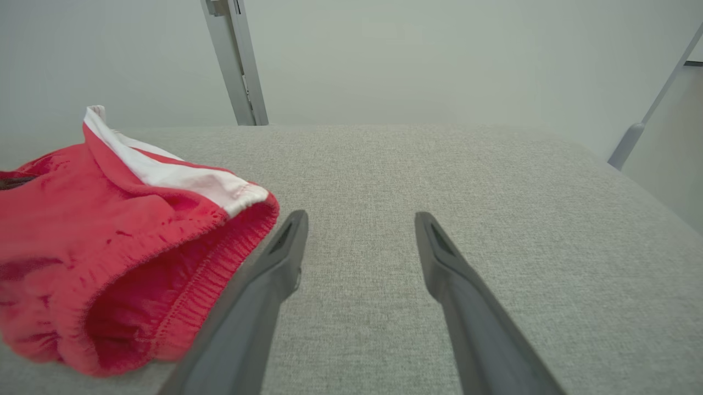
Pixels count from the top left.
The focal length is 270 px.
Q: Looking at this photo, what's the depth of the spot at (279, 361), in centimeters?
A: 13.0 cm from the camera.
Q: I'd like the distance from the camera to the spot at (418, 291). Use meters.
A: It's 0.159 m away.
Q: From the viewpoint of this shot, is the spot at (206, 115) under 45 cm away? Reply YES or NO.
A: NO.
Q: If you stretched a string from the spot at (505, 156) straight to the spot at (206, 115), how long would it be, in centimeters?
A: approx 63.3 cm
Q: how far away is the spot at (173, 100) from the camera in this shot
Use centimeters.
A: I'd say 61.1 cm.
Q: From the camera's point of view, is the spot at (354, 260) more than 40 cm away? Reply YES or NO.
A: NO.
